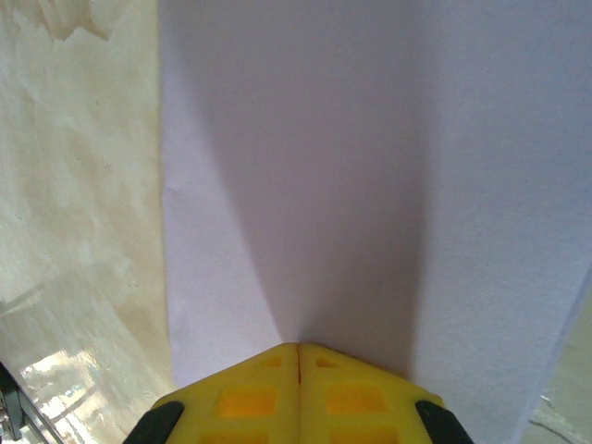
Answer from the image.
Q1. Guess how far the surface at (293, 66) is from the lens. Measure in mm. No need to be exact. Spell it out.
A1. seventy-three millimetres

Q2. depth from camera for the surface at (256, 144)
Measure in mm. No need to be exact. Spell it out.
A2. eighty-three millimetres

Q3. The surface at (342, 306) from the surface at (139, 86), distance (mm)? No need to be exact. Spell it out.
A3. eighty-three millimetres

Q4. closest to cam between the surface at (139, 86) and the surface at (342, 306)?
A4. the surface at (342, 306)

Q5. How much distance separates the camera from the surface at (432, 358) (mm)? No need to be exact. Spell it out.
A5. seventy-two millimetres

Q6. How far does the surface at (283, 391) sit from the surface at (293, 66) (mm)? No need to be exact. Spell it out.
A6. sixty-three millimetres

